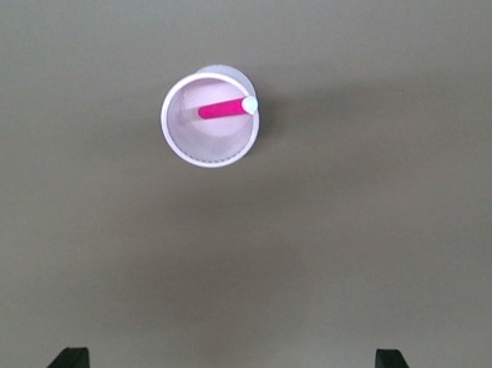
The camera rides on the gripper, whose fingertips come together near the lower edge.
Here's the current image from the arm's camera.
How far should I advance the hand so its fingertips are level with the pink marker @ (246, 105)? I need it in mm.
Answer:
275 mm
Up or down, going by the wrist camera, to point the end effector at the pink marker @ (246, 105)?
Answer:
Up
